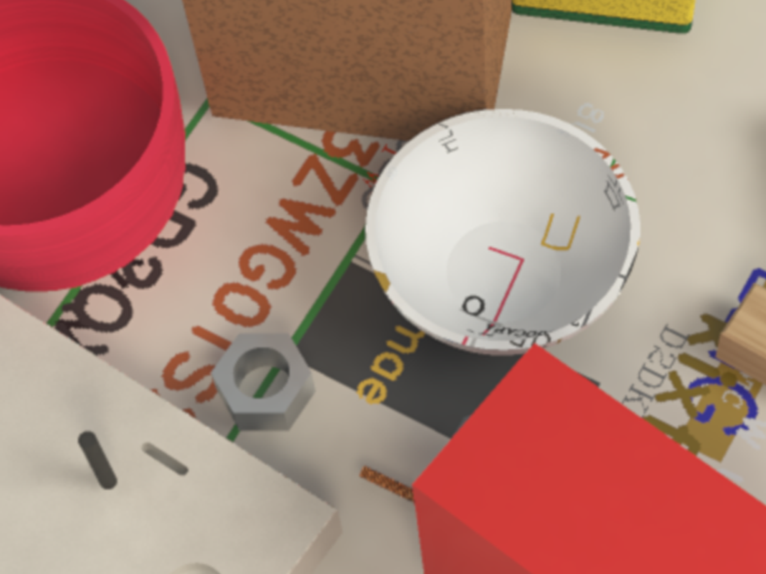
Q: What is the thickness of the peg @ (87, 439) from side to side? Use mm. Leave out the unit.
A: 6
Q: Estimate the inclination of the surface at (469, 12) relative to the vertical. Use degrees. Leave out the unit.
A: 0
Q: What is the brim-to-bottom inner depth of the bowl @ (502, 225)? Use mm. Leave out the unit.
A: 35
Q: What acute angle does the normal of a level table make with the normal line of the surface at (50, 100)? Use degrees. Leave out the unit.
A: 0
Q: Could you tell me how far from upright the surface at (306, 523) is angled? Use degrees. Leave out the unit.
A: 90
